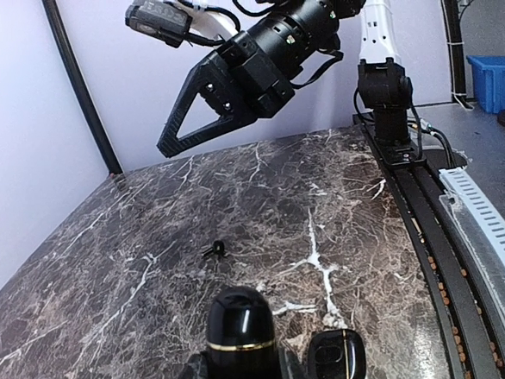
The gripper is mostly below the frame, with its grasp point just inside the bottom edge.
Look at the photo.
Which way is the marble seen at (93, 330), left or right of the gripper jaws? Reply in plain English. Relative to the gripper, the marble seen at (93, 330) is on the left.
i need the depth for the marble seen at (93, 330)
Report lengths in cm. Reply in plain English. Relative to the camera, the marble seen at (93, 330) sits at a depth of 30.8 cm.
